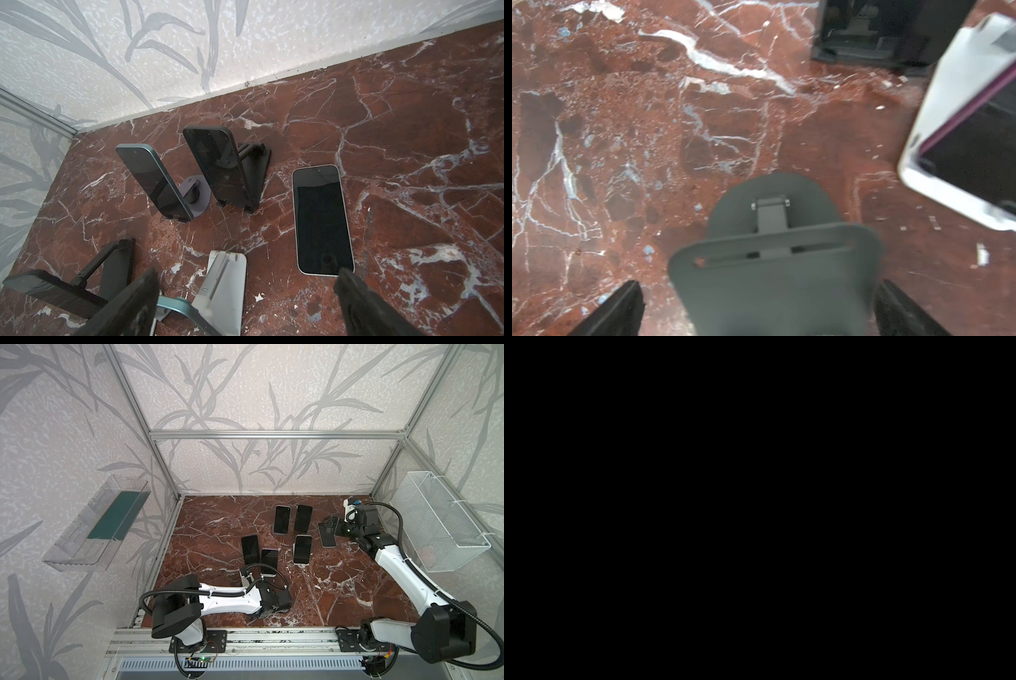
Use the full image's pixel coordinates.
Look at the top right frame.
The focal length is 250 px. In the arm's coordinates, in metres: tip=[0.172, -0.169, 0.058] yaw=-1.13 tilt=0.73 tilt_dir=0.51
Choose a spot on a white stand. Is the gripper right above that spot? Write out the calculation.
White stand: pixel (953, 90)
Where the gripper would land: (761, 270)
Offset right in the picture: about 0.122 m
Offset up in the picture: about 0.099 m
Picture right, in the arm's axes = (cos(yaw), sin(yaw)) = (cos(-1.13), sin(-1.13)) = (0.427, -0.904)
Picture up, in the arm's axes = (-sin(yaw), cos(yaw)) = (0.904, 0.427)
Move = offset right * picture right + offset up * picture up = 0.122 * (0.427, -0.904) + 0.099 * (0.904, 0.427) = (0.142, -0.068) m
Target = tip + move = (0.172, -0.169) + (0.142, -0.068) = (0.314, -0.237) m
Distance to move = sqrt(0.142^2 + (-0.068)^2) = 0.157 m
Lined up (within 0.02 m)? 0.157 >= 0.02, so no
